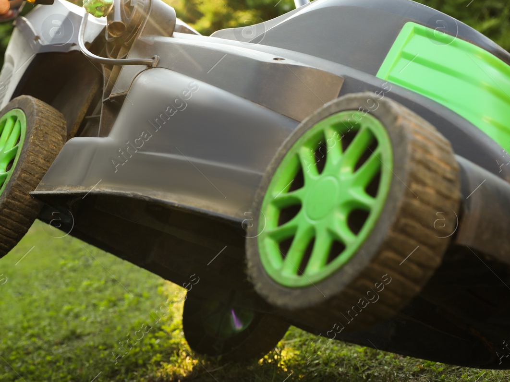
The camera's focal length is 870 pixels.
Question: What length does the green wheel hub at (325, 197) have?
Answer: About 5.8 inches.

Question: Check which of the mower rear wheel at (352, 215) and the mower front wheel at (4, 180) is farther from the camera.
Answer: The mower front wheel, I'd say.

Question: Estimate how far the mower rear wheel at (352, 215) lies from the green wheel hub at (325, 197) in the physical scene.
Answer: ~1.2 inches

